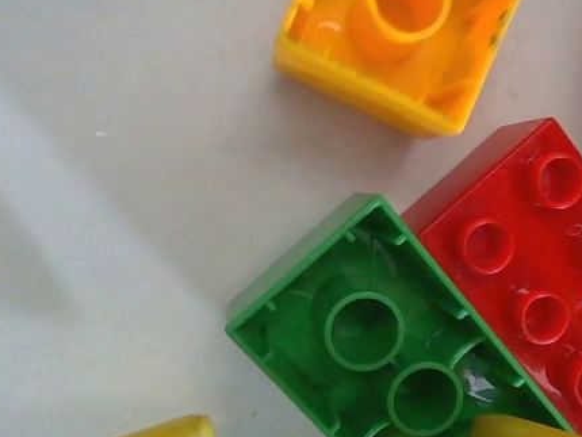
[request] depth from camera for pixel <288, 225>
Reply in plain English.
[reply] 102 millimeters from the camera.
[request] I'm wondering how far pixel <458, 372> is from pixel <284, 379>. Reply in plain English.
[reply] I get 30 millimeters.
[request] Pixel <284, 379> is how far from the camera? Reply in plain English.
[reply] The depth is 82 millimeters.
